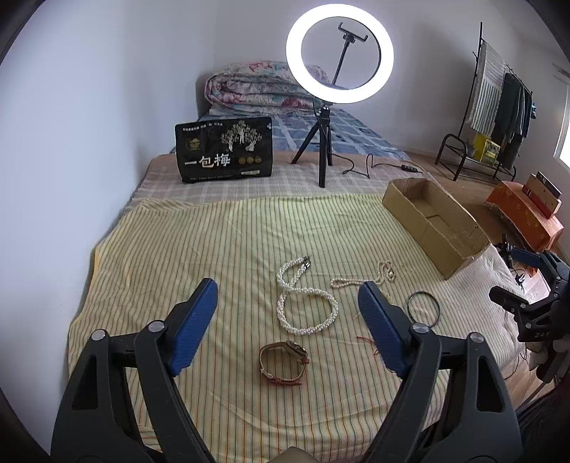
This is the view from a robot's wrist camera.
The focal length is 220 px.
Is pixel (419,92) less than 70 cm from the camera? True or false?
false

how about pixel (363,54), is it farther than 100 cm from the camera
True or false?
true

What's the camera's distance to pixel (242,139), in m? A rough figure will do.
0.49

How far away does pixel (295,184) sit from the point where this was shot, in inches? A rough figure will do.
21

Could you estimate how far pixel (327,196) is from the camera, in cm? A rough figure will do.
49

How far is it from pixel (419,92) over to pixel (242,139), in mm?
1983

